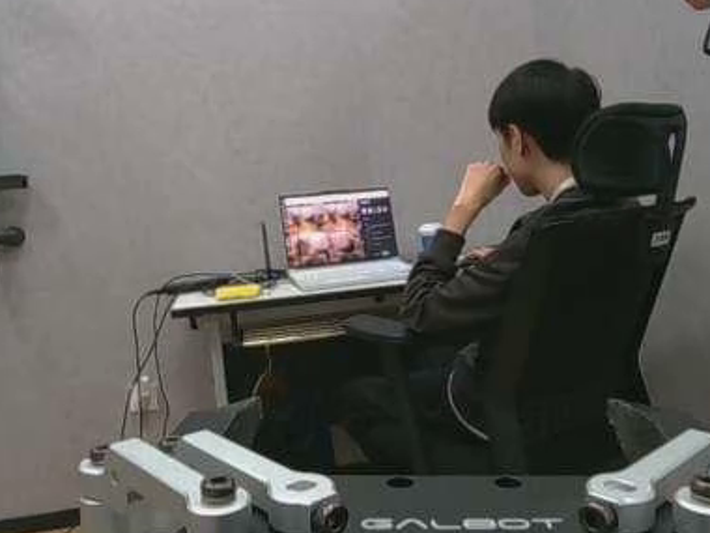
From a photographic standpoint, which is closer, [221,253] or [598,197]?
[598,197]

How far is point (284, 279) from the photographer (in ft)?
7.242

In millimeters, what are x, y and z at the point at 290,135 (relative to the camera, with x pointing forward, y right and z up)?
(2391, -208, 428)

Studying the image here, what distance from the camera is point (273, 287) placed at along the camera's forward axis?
205.9 cm

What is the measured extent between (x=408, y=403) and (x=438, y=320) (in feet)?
0.690

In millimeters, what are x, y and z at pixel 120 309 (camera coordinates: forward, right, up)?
(2366, -740, -135)

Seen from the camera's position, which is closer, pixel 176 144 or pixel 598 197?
pixel 598 197

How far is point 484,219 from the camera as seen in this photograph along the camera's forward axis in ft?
8.189

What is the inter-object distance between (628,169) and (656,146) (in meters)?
0.059

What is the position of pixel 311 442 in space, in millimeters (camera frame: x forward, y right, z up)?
(2024, -118, -480)

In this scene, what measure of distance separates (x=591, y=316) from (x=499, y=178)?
32.0 centimetres

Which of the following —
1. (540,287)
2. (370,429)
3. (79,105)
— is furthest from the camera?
(79,105)

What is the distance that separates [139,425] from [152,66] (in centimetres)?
113.7

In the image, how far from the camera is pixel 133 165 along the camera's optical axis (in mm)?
2327

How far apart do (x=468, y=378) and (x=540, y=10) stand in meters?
1.452

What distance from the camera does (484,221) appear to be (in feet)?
8.188

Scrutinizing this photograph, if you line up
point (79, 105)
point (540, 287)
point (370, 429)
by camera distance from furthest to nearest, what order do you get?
point (79, 105), point (370, 429), point (540, 287)

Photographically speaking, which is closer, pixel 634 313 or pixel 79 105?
pixel 634 313

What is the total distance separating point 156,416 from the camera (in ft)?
7.878

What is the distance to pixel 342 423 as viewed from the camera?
186.1 cm

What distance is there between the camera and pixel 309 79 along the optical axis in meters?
2.383

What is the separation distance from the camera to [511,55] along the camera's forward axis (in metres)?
2.463

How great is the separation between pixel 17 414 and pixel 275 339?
0.982 m
